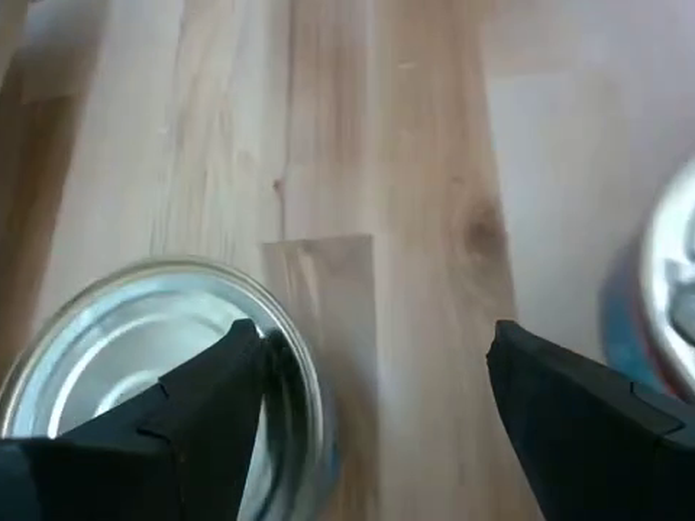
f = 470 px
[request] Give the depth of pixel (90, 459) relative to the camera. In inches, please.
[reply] 1.6 inches
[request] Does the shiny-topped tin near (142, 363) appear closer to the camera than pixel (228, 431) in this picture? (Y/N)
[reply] N
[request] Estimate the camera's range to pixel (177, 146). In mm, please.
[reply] 192 millimeters
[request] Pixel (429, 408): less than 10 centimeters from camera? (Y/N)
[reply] N
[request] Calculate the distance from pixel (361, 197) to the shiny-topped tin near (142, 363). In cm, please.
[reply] 9.1 centimeters
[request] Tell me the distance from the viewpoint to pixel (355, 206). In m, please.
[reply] 0.168 meters
